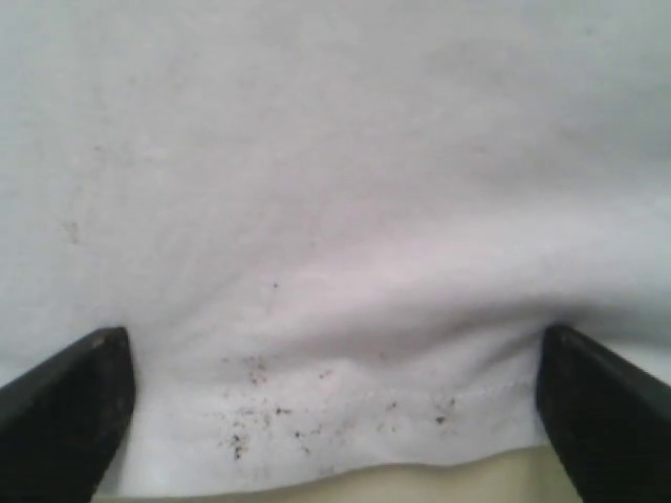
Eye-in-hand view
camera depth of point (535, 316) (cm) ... 11.6
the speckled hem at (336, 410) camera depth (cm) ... 11.8
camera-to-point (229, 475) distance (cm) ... 11.7
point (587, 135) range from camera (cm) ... 10.9
